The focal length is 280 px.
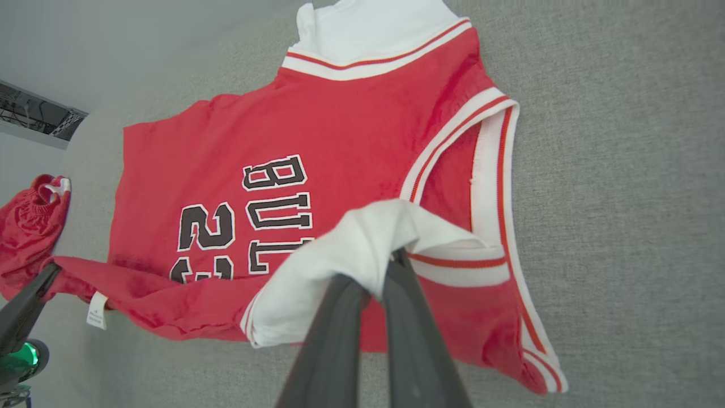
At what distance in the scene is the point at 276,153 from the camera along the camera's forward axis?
0.233 m

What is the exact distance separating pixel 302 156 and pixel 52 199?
1.427 feet

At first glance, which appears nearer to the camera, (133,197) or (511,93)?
(511,93)

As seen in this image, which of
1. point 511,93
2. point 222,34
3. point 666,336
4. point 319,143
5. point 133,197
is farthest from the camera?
point 222,34

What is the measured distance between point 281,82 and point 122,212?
24.0cm

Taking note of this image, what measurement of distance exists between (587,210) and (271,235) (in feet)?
0.676

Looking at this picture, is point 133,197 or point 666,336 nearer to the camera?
point 666,336

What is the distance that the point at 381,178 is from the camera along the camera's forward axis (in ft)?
0.633

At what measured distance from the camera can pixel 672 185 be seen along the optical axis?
0.452 ft

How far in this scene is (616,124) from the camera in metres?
0.153

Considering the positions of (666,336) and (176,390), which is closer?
(666,336)

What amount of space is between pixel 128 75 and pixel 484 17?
0.989 meters

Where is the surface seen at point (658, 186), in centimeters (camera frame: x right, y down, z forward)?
(15.6, -0.8, 14.0)

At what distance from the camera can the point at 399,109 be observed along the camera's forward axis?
19.7 cm

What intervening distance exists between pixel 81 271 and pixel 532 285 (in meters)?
0.348

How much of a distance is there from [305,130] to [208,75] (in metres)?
0.172

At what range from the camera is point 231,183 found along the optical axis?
246mm

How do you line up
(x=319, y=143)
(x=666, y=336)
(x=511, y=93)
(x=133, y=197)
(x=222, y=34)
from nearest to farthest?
(x=666, y=336) → (x=511, y=93) → (x=319, y=143) → (x=133, y=197) → (x=222, y=34)

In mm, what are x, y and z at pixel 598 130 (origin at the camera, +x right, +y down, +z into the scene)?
(136, -41, 155)

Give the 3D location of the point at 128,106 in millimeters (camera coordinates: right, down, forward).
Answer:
(-312, -130, 366)

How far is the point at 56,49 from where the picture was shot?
679 mm

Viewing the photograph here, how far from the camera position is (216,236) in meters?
0.239

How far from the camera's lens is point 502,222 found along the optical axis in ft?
0.527
